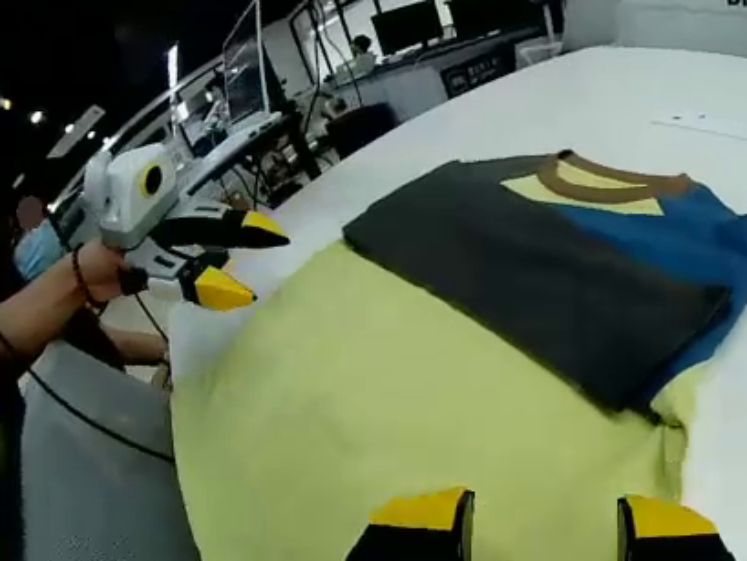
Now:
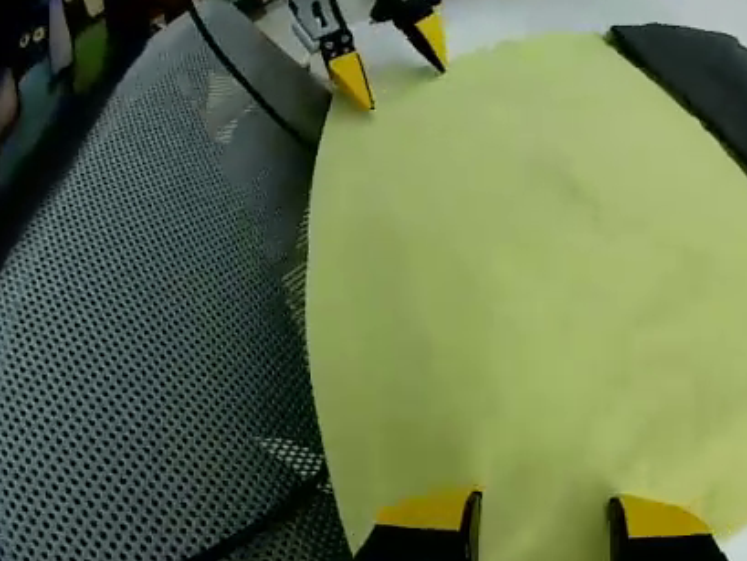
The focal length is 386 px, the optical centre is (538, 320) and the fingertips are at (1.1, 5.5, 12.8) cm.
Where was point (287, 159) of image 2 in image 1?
[158, 480]
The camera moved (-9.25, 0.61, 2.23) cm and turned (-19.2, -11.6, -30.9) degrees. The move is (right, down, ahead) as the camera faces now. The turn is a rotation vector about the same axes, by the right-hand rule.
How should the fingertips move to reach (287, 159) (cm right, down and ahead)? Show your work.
Same point in image 1: (158, 480)
Lens distortion: too large to triangulate
Depth by eye ≈ 19.2 cm
Right of the camera ≈ -16.0 cm
Down from the camera ≈ -10.2 cm
From the fingertips = (right, down, depth) - fingertips = (-16.0, -10.2, 19.2) - (1.1, 5.5, 12.8) = (-17.1, -15.7, 6.4) cm
If I closed now, would that point be between the fingertips? no
